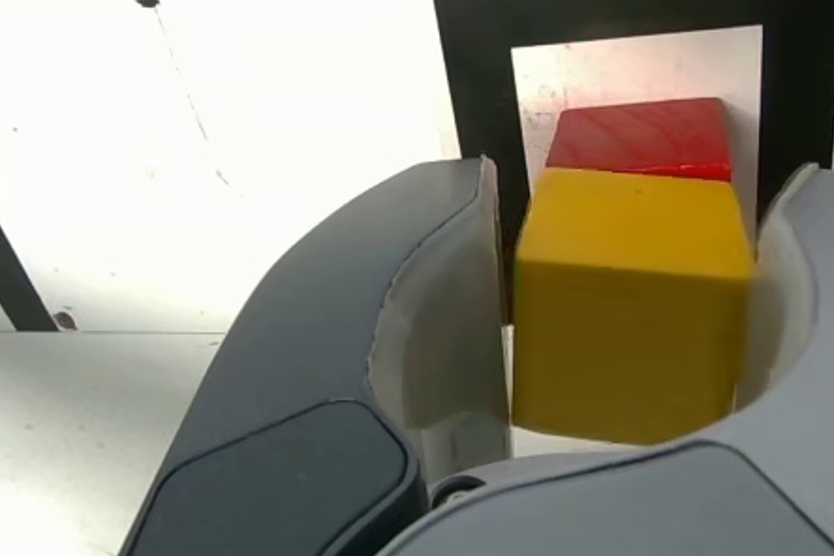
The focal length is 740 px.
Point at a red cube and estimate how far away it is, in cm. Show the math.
Position in the image: (641, 136)
Endpoints: (553, 139), (729, 139)
Size in the image = 729 − 553 = 176 px
True size ≈ 4.1 cm
Distance = focal length × true size / size in the image = 740 × 4.1 / 176 = 17.2 cm
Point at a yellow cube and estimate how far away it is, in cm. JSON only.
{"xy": [633, 329], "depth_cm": 12.1}
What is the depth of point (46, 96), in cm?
22.3
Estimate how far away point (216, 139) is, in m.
0.220
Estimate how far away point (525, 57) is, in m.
0.189
